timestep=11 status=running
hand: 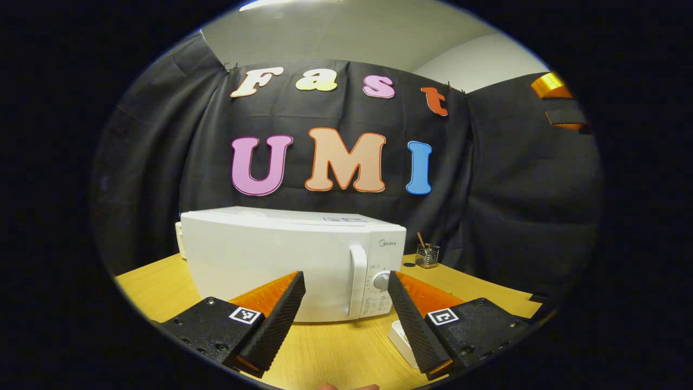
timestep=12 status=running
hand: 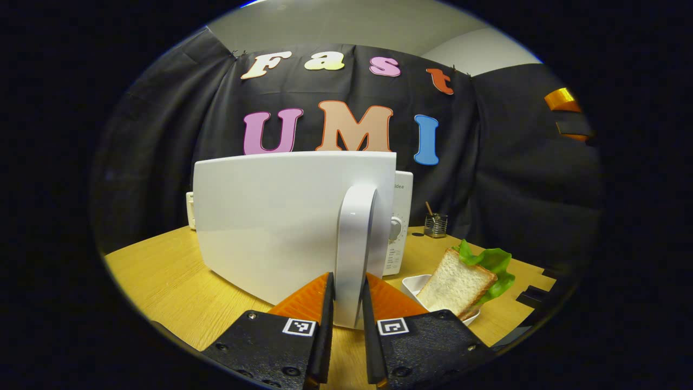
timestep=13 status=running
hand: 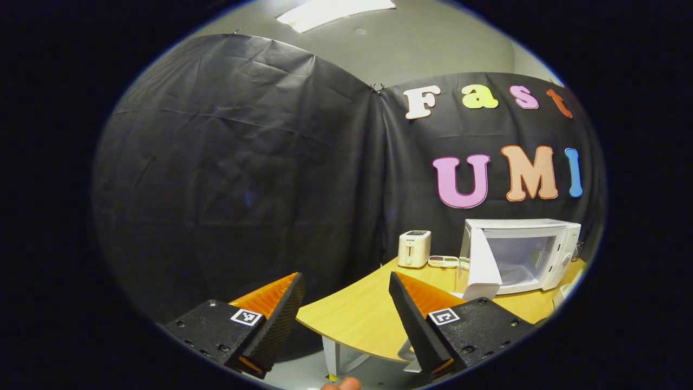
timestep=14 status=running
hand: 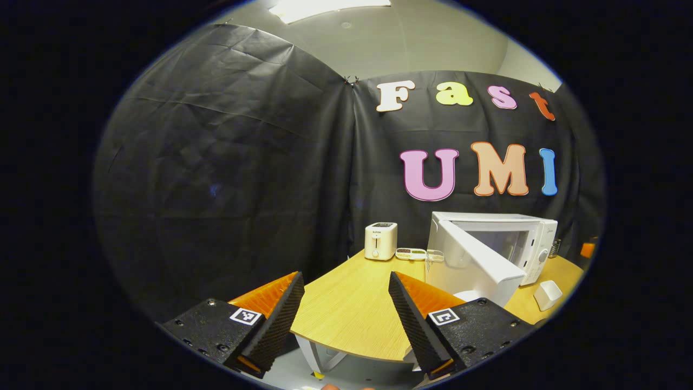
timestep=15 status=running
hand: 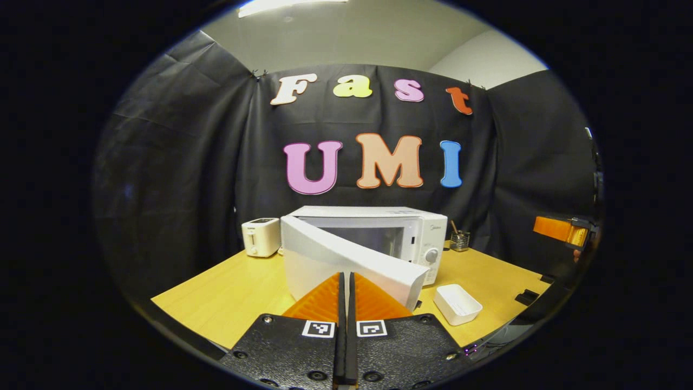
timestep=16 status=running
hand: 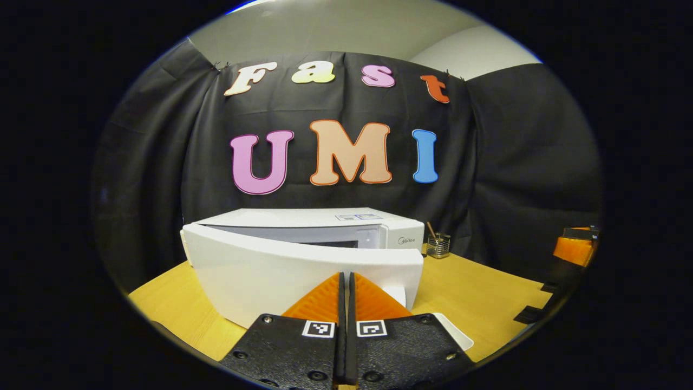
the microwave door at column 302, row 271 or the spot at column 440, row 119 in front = the microwave door at column 302, row 271
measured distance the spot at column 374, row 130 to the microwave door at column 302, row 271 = 70 cm
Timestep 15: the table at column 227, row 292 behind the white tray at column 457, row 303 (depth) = 9 cm
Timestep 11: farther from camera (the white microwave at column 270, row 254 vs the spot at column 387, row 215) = the spot at column 387, row 215
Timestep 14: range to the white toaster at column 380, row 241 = 70 cm
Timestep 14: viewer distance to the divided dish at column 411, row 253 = 75 cm
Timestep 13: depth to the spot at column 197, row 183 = 35 cm
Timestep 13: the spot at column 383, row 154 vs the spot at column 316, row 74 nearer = the spot at column 316, row 74
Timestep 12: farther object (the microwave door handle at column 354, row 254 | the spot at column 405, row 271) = the spot at column 405, row 271
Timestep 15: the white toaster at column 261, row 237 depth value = 64 cm
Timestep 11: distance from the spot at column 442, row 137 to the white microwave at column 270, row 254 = 100 cm
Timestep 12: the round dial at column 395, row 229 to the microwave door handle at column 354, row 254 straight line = 21 cm
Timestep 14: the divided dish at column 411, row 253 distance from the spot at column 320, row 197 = 53 cm
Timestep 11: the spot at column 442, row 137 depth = 81 cm
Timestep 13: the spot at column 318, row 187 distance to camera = 65 cm
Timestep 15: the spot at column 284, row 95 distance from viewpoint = 86 cm
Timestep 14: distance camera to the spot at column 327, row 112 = 82 cm
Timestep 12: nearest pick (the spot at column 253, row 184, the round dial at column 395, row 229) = the spot at column 253, row 184
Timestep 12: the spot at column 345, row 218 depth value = 11 cm
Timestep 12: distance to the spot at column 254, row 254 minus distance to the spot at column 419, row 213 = -62 cm
